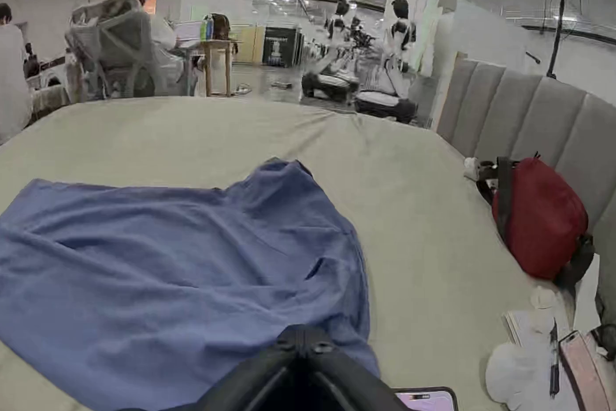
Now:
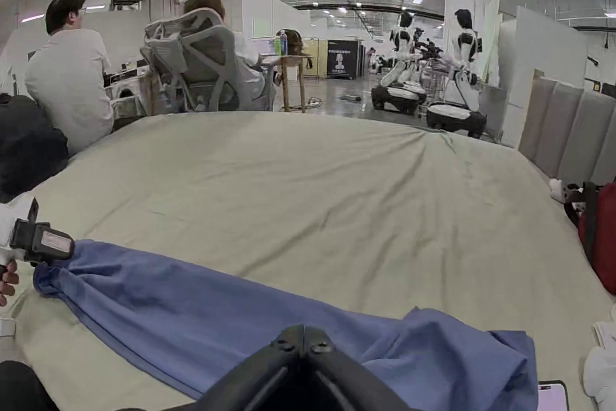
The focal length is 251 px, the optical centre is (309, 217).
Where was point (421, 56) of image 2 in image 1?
[355, 44]
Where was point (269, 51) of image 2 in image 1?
[195, 36]
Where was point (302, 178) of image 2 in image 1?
[180, 160]
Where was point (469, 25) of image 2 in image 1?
[405, 15]
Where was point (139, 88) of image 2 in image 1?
[65, 76]
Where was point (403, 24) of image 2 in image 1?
[338, 12]
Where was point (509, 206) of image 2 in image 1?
[407, 183]
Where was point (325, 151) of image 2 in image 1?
[216, 132]
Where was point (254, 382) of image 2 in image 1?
on the gripper
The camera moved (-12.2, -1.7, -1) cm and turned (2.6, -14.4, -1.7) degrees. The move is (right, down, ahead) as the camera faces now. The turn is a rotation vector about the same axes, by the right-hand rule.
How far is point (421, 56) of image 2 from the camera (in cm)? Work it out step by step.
In image 1: (355, 44)
Lens distortion: too large to triangulate
Estimated depth: about 274.7 cm
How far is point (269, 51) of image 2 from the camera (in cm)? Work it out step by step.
In image 1: (195, 36)
Lens distortion: too large to triangulate
Estimated depth: about 184.0 cm
